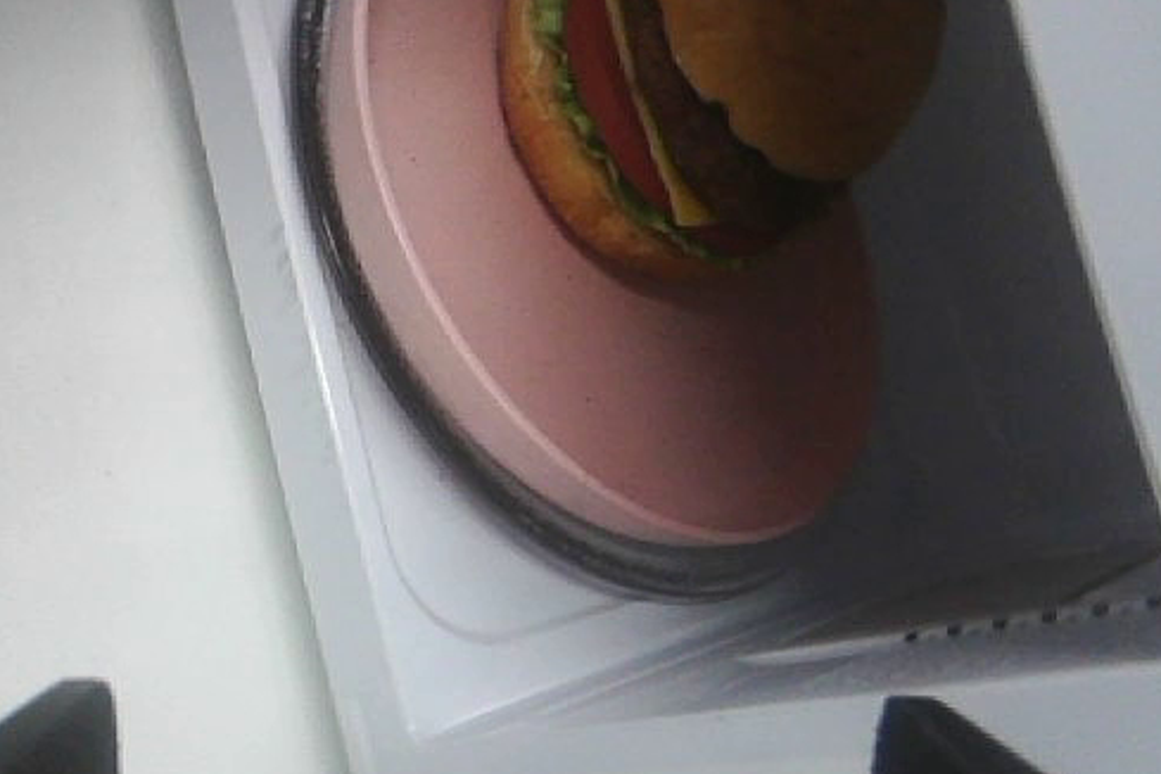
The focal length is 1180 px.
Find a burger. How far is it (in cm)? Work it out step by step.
Location: (703, 84)
Edges: (504, 108), (915, 108)
Span in pixels = 915 − 504 = 411 px
Physical span ≈ 11.2 cm
Depth = focal length × physical span / span in pixels = 1180 × 11.2 / 411 = 32.2 cm
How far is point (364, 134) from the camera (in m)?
0.27
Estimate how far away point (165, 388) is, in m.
0.30
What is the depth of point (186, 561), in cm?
29.2
